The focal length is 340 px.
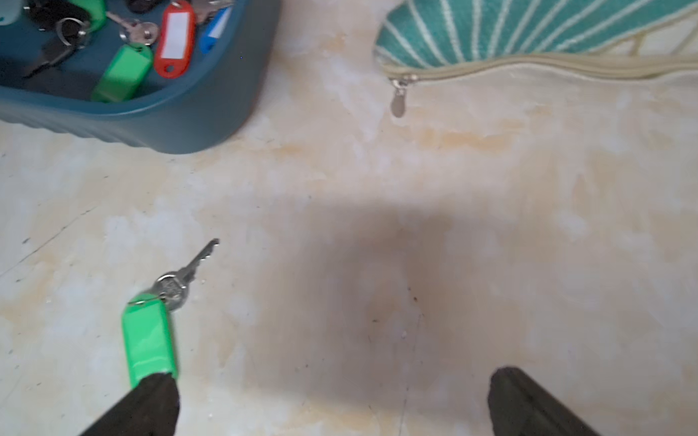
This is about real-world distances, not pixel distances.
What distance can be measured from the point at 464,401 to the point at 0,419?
0.225m

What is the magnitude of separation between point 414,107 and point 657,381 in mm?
175

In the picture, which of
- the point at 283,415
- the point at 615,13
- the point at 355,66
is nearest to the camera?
the point at 615,13

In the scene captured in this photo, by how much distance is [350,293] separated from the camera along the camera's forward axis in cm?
17.8

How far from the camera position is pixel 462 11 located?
108 mm

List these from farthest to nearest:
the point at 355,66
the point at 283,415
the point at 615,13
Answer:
the point at 355,66 > the point at 283,415 > the point at 615,13

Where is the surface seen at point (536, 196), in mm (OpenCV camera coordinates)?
(102, -11, 192)

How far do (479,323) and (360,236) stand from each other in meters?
0.072

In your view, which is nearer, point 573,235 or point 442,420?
point 442,420

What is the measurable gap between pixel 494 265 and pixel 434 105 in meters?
0.092

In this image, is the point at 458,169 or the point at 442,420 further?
the point at 458,169

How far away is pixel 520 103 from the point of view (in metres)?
0.205

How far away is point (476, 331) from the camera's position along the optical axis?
175mm

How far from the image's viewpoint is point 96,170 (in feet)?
0.622

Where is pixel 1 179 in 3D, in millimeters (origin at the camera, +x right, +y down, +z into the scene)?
(-206, -22, 187)

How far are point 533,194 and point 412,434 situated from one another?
0.432ft

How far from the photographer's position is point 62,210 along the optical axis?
0.603ft

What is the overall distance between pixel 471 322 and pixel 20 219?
0.253 m

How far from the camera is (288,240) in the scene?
183mm

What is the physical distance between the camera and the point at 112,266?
177 millimetres

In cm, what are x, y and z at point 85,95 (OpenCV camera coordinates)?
(-16.4, -7.1, 19.8)

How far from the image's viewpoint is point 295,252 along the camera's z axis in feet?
0.596
